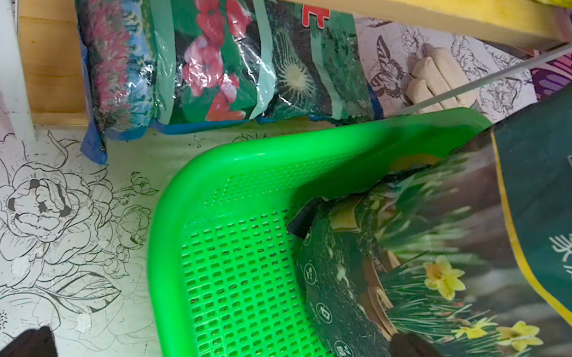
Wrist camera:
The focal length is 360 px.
Given the spot at pixel (29, 348) and the spot at pixel (36, 201), return the one closer to the camera.
a. the spot at pixel (36, 201)
b. the spot at pixel (29, 348)
b

Give me the direct distance from the spot at pixel (111, 127) to the spot at pixel (281, 25).
a. 2cm
b. 7cm
c. 4cm
d. 14cm
d

how far away is the spot at pixel (29, 348) from the spot at pixel (483, 17)
a. 21cm
b. 11cm
a

Check if the spot at pixel (111, 127) is closer to camera than the spot at pixel (281, 25).
a. Yes
b. No
a

Determine whether the spot at pixel (456, 264) or the spot at pixel (483, 17) is closer to the camera.
a. the spot at pixel (456, 264)
b. the spot at pixel (483, 17)
b

